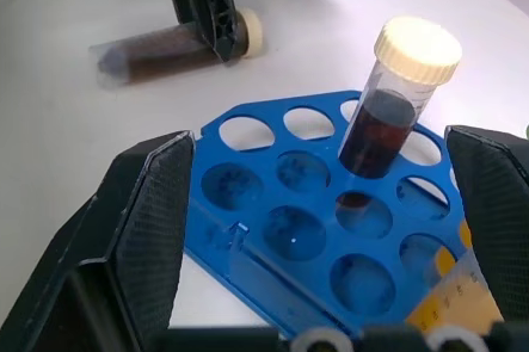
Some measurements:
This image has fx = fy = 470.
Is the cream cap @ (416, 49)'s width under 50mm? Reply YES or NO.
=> YES
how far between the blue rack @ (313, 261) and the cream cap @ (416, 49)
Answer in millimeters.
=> About 95mm
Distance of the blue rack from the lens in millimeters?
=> About 195mm
